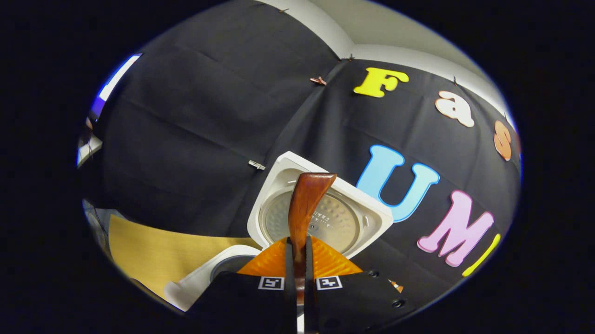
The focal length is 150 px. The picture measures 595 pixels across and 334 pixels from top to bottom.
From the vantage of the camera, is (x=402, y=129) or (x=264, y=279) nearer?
(x=264, y=279)

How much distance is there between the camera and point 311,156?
2.511 ft

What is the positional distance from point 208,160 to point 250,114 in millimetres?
376

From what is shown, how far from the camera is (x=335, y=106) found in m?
0.769

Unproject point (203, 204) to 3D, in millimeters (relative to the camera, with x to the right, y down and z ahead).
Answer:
(-594, 243, 776)

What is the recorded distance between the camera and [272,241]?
0.909 ft

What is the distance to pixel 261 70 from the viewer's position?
0.646 meters

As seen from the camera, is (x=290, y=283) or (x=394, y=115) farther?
(x=394, y=115)

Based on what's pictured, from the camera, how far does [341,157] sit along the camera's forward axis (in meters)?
0.693

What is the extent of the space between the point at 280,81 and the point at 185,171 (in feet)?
2.665

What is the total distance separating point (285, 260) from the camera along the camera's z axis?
3.54 inches

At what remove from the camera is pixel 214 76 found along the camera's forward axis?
0.514m

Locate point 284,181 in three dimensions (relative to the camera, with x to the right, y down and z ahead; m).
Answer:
(-0.022, 0.021, 0.239)

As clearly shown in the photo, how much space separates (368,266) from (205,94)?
1.187 m

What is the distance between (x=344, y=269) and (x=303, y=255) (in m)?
0.046

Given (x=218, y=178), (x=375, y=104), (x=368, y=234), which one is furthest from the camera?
(x=218, y=178)

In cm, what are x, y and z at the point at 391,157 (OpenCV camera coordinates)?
(40.3, -6.3, 55.6)

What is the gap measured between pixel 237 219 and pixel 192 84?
96.4 centimetres

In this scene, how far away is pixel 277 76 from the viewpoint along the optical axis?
0.729m

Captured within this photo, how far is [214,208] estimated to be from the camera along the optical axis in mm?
842

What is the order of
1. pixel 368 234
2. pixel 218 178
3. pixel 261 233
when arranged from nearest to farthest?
1. pixel 368 234
2. pixel 261 233
3. pixel 218 178

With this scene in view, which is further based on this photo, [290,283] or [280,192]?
[280,192]

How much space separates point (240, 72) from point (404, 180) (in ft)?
3.236
